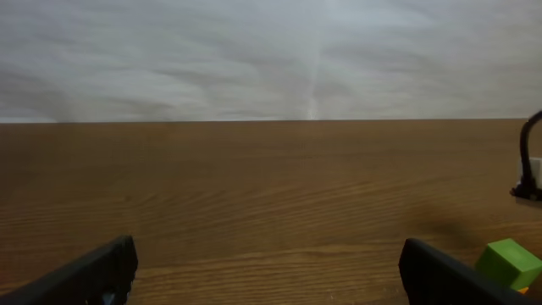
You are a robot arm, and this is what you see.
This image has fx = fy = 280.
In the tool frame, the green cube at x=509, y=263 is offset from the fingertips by 18 centimetres to the right, 10 centimetres down and 9 centimetres forward.
